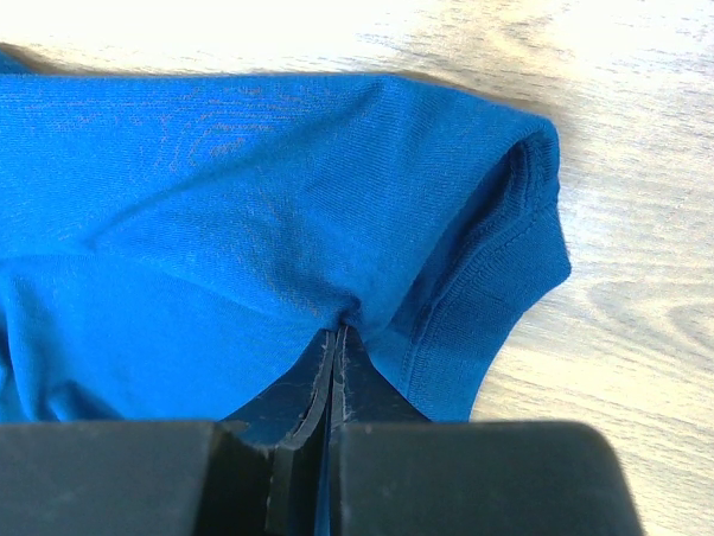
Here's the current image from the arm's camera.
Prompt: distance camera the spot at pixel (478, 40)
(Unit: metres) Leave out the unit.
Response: 0.111

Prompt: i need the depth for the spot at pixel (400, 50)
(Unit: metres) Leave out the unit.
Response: 0.116

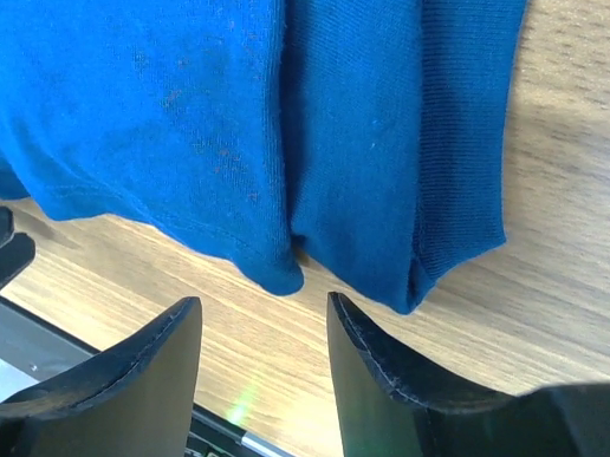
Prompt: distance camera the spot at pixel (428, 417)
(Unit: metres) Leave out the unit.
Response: 0.050

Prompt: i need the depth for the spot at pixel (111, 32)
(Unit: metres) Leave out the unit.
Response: 0.112

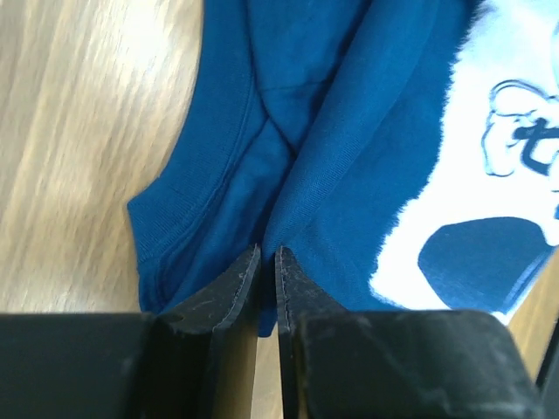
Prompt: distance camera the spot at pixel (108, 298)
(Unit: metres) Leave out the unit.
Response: 0.139

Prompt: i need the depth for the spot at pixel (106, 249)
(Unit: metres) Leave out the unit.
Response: 0.136

